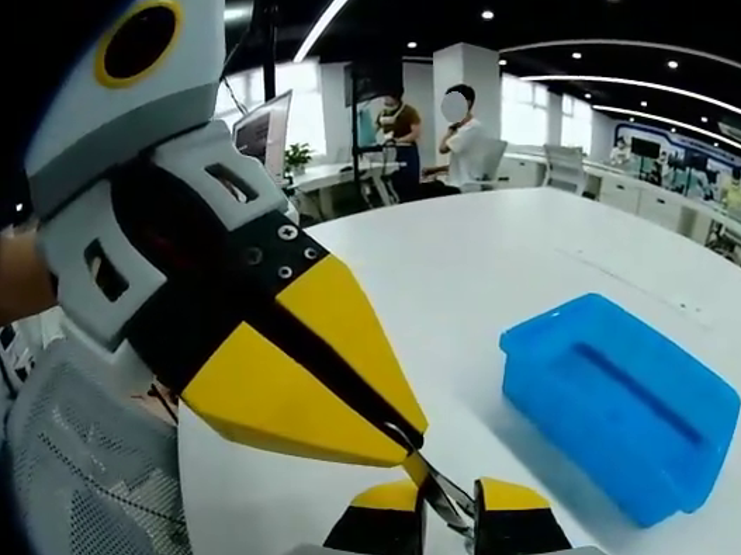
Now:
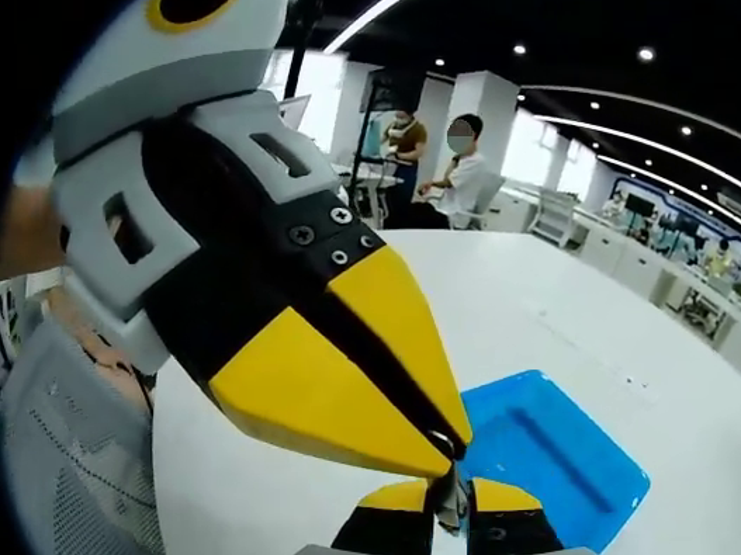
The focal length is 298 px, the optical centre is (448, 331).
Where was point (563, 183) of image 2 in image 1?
[565, 138]
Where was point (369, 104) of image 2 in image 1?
[353, 97]
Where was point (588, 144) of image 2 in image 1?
[580, 96]
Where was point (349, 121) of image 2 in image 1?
[337, 118]
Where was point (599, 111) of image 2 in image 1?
[583, 61]
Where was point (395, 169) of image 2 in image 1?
[396, 153]
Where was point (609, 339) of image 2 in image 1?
[652, 269]
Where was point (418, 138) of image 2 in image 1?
[411, 120]
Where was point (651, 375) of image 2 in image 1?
[702, 300]
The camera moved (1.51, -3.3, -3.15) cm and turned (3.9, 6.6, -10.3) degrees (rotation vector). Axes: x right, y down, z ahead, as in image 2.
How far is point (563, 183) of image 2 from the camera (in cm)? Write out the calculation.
Same point in image 1: (565, 138)
Lens distortion: too large to triangulate
Depth ≈ 475.4 cm
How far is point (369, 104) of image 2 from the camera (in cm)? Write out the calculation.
Same point in image 1: (353, 97)
Lens distortion: too large to triangulate
Depth ≈ 135.9 cm
